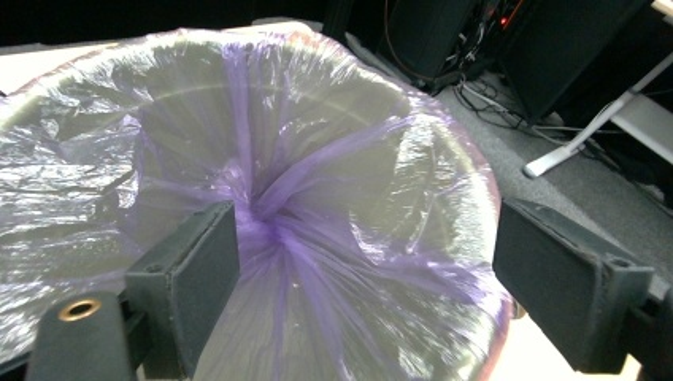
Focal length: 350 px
In this image, the depth of the purple liner @ [278, 230] is roughly 0.7 feet.
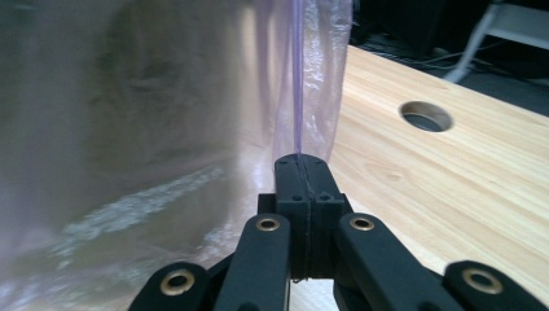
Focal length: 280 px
In this image, the depth of point [172, 202] is roughly 0.6 feet.
